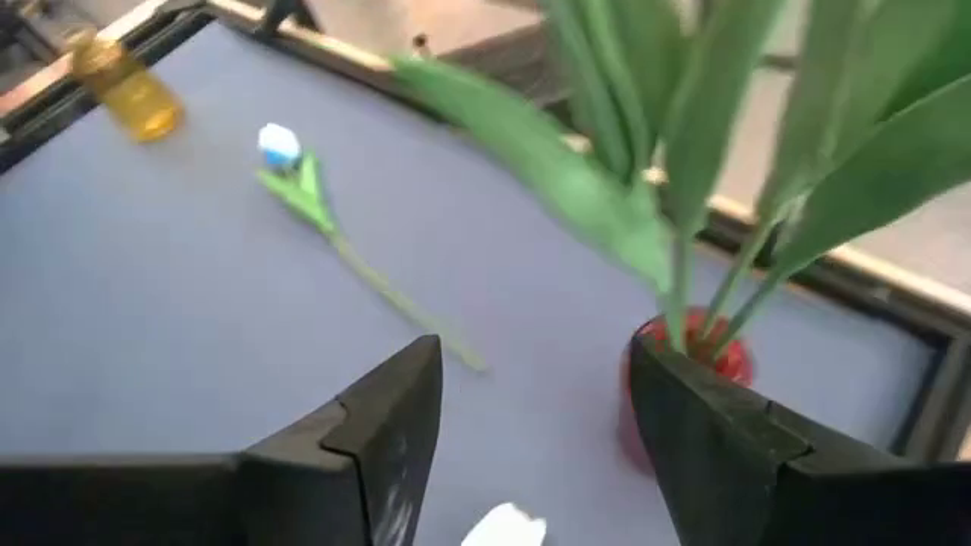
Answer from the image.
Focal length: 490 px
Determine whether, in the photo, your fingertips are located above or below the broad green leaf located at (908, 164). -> below
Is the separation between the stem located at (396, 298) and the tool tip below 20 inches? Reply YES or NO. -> YES
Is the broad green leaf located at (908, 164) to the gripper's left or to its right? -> right
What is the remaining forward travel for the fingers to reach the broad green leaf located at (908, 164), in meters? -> 0.015
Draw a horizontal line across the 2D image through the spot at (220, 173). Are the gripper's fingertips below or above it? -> below
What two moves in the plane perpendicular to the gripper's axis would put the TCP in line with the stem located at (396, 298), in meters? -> 0.083 left, then 0.091 down
